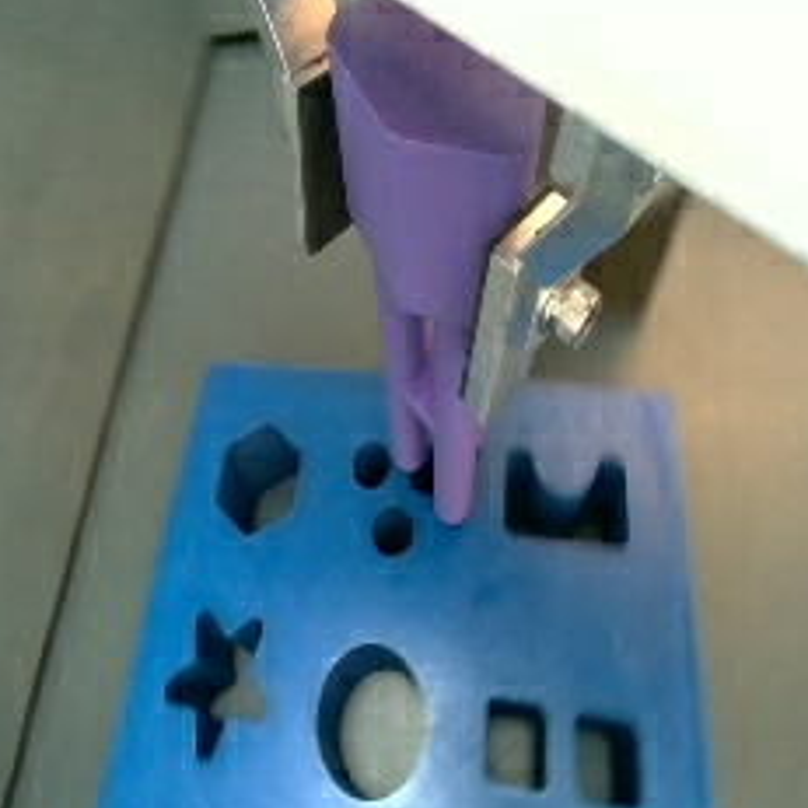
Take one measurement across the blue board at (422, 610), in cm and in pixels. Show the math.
Physical span ~ 22.8 cm
Edges: (148, 610), (690, 610)
Span in pixels = 690 - 148 = 542 px
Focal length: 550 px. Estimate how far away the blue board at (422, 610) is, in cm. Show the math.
Depth = focal length * physical span / span in pixels = 550 * 22.8 / 542 = 23.1 cm
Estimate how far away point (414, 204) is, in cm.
12.4
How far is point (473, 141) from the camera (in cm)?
11.2
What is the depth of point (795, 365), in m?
0.29
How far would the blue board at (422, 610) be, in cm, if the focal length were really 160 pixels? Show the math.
Depth = focal length * physical span / span in pixels = 160 * 22.8 / 542 = 6.7 cm
